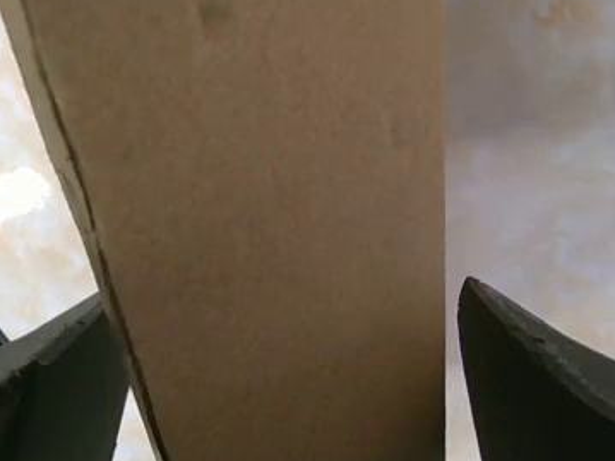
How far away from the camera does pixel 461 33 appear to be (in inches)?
6.69

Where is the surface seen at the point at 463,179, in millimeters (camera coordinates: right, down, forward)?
(45, -15, 193)

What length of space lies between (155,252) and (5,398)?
0.091 ft

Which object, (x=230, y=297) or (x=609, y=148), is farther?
(x=609, y=148)

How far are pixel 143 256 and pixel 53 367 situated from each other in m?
0.032

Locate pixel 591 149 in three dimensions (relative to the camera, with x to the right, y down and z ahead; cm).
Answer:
(7.9, -2.2, 18.4)

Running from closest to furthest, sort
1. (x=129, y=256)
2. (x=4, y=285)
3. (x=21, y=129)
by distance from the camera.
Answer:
(x=129, y=256), (x=21, y=129), (x=4, y=285)

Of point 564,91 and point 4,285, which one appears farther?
point 4,285

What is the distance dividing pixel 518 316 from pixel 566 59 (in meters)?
0.083

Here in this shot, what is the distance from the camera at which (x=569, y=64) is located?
172 millimetres

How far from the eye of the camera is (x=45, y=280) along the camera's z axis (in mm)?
230

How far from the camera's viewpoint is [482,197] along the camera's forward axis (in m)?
0.196

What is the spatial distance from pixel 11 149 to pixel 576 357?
0.171m

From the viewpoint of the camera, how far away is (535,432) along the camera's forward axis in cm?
10.3

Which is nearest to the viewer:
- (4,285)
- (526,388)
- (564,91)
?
(526,388)

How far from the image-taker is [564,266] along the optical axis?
0.677ft

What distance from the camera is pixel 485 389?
12.9 cm

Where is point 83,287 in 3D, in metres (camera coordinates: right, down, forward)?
(-0.076, 0.019, 0.230)

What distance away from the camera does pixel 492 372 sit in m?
0.125

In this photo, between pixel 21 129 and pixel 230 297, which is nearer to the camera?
pixel 230 297

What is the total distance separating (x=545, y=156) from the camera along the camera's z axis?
0.613 feet

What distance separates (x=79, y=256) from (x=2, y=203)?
2.9cm

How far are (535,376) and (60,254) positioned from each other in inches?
6.63
